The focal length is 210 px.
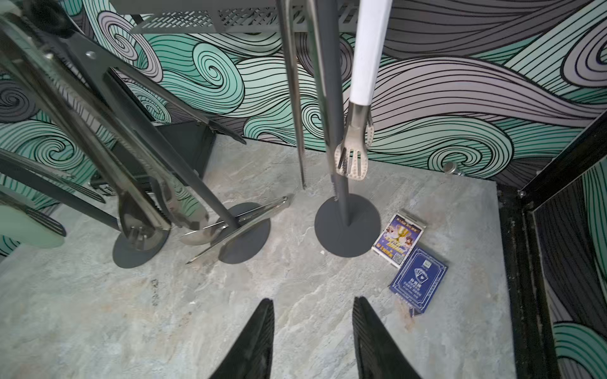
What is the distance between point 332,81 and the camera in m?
0.208

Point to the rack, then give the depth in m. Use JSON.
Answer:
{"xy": [341, 203], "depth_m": 0.392}

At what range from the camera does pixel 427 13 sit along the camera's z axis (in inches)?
12.21

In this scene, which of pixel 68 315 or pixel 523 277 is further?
pixel 68 315

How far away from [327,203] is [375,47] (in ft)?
1.208

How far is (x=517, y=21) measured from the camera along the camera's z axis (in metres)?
0.281

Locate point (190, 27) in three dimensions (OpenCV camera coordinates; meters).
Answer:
(-0.162, -0.204, 0.289)

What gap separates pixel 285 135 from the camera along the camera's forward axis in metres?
0.629

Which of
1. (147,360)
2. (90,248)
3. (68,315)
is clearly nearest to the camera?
(147,360)

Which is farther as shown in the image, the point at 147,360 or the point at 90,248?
the point at 90,248

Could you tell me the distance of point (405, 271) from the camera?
38.3 cm

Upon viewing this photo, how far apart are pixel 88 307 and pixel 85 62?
0.491m

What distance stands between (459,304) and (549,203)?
26.7 cm

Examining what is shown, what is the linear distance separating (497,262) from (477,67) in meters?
0.316

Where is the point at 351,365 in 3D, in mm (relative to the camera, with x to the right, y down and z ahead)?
(66, 260, 332)

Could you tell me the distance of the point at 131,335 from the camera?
39.8cm

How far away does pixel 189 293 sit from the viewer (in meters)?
0.427

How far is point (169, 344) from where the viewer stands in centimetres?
38.2
